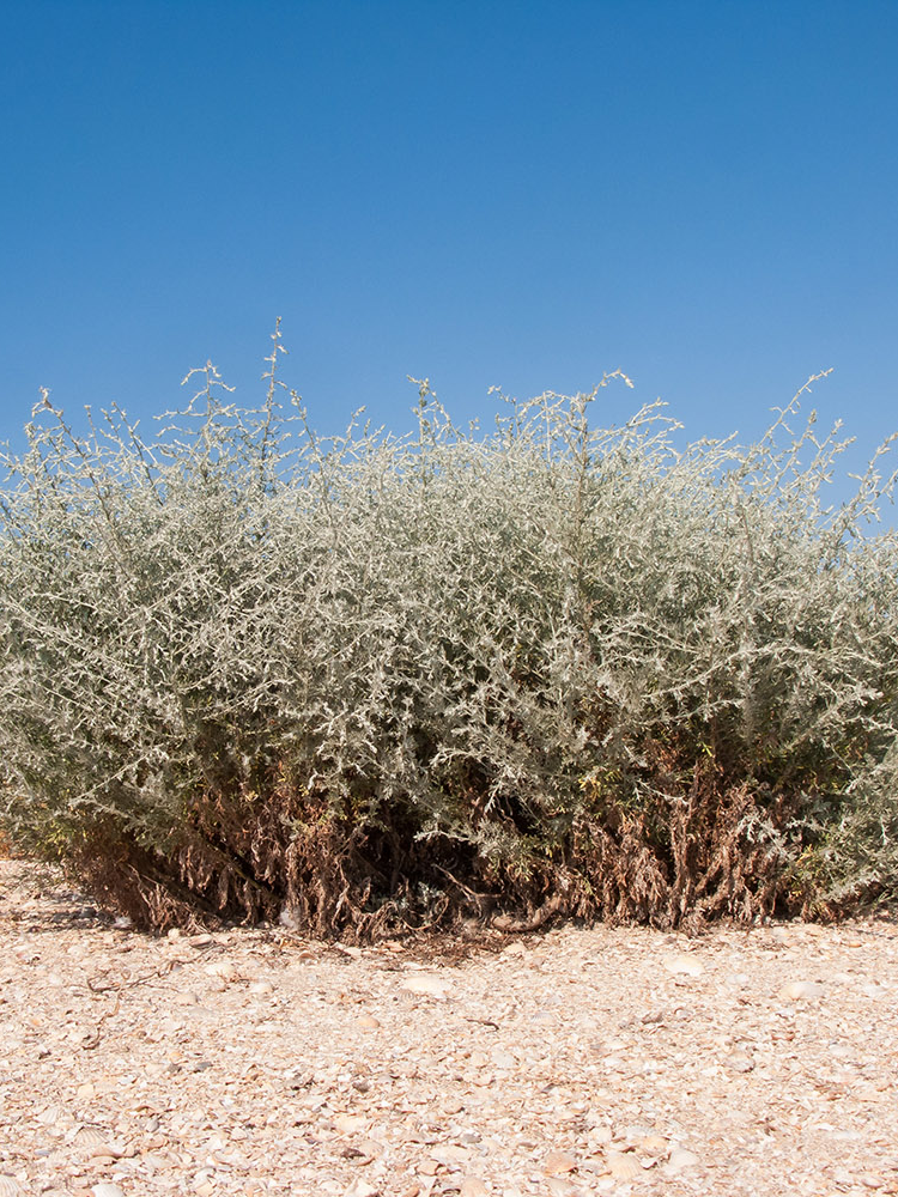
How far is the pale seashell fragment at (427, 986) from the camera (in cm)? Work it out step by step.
Edges: (402, 980), (452, 991)
Actual size ≈ 19.6 cm
Apparent size = √((452 - 402)² + (991 - 980)²) = 51 px
Focal length ≈ 1180 px
Distance from the camera = focal length × actual size / apparent size = 1180 × 19.6 / 51 = 453.5 cm
